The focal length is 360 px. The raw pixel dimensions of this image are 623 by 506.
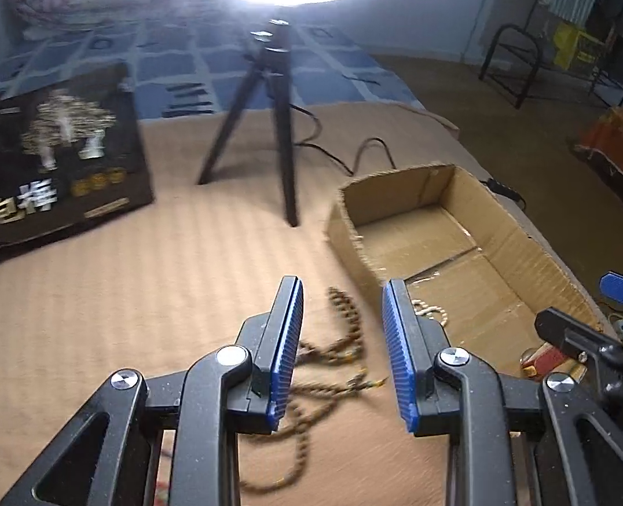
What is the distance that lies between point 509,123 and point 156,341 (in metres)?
1.638

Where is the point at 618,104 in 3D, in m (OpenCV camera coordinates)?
(2.539, -1.123, 1.943)

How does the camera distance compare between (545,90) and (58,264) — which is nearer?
(58,264)

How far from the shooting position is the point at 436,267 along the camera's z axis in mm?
352

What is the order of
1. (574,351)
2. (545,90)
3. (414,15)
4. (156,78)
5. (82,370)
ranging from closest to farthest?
1. (574,351)
2. (82,370)
3. (156,78)
4. (414,15)
5. (545,90)

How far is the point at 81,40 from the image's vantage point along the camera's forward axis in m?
0.653

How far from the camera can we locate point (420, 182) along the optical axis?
0.374 metres

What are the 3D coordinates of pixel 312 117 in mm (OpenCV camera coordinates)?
(1, -203, 510)

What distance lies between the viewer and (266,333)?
0.092 m

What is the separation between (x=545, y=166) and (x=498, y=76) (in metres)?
0.888

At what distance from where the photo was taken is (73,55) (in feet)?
1.961

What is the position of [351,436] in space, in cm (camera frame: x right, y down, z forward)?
(2.7, 14.1, 24.6)

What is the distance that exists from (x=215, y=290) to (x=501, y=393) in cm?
27.7

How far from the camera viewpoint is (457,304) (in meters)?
0.326

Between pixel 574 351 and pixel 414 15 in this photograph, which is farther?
pixel 414 15

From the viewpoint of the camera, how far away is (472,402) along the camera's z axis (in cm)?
6.3

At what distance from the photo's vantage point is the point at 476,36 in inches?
65.89

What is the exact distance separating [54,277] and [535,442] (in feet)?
1.229

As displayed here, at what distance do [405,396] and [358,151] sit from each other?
433 mm

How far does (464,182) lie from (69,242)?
438 millimetres

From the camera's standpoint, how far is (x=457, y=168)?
0.374m

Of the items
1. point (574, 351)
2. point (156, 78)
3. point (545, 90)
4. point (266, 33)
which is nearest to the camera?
point (574, 351)

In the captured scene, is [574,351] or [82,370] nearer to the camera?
[574,351]
